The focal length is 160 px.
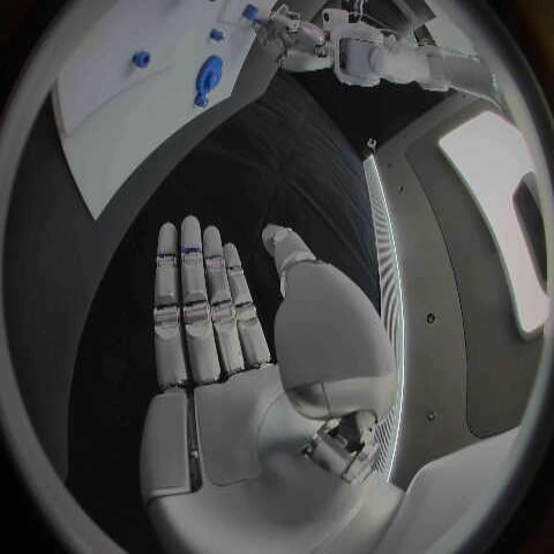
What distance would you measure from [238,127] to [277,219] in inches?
23.70

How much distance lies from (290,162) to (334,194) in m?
0.486

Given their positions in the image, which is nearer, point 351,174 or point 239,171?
point 239,171

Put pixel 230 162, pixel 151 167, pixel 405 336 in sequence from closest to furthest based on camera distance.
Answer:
1. pixel 151 167
2. pixel 230 162
3. pixel 405 336

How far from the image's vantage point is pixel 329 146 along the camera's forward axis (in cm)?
152.3

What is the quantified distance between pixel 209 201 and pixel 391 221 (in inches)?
77.06

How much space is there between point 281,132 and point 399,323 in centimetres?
163.8

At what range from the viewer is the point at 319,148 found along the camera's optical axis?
1344 mm

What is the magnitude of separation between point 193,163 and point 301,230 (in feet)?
2.211

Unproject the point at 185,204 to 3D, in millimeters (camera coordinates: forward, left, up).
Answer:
(578, 378, 247)

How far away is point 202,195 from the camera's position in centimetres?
63.0

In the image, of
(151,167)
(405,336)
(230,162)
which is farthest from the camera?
(405,336)

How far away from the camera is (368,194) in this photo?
1861 millimetres

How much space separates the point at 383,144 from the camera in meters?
1.969

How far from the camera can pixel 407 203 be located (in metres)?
1.319

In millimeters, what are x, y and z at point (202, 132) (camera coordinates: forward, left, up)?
(302, 178, 291)

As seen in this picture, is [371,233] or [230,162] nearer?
[230,162]

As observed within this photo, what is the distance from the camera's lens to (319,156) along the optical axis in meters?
1.290

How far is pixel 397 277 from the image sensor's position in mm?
1232

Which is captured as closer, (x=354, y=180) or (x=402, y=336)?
(x=402, y=336)

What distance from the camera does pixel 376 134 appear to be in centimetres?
192.3

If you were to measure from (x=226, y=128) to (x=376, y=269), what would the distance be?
5.383 ft

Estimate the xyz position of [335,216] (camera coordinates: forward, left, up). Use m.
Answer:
(1.166, -0.506, 0.391)
